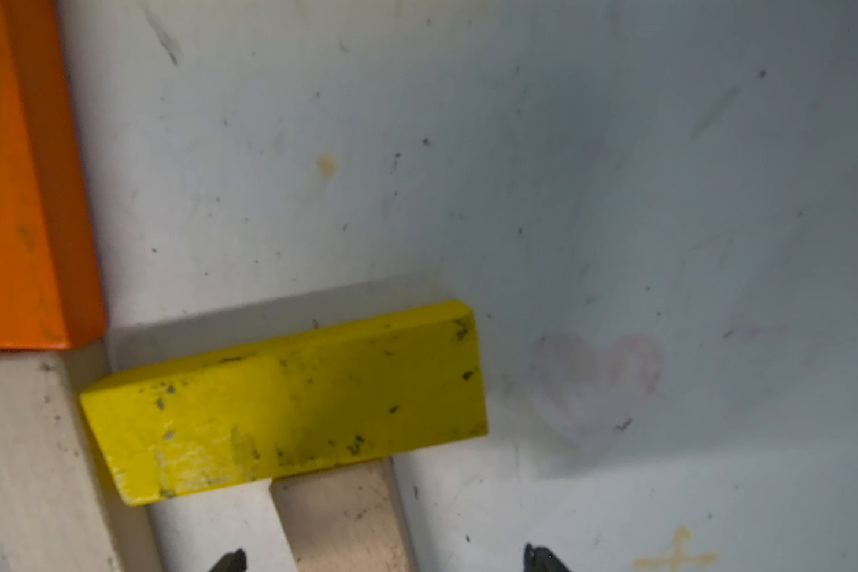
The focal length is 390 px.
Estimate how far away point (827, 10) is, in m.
0.083
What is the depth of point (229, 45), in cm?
8.1
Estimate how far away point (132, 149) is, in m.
0.086
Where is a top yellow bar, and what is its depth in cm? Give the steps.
Pixel: (361, 391)
Edge pixels: (100, 446), (480, 366)
Apparent span = √((480 − 100)² + (446 − 366)²) = 388 px
Physical span ≈ 9.0 cm
Distance = focal length × physical span ÷ apparent span = 390 × 9.0 ÷ 388 = 9.0 cm
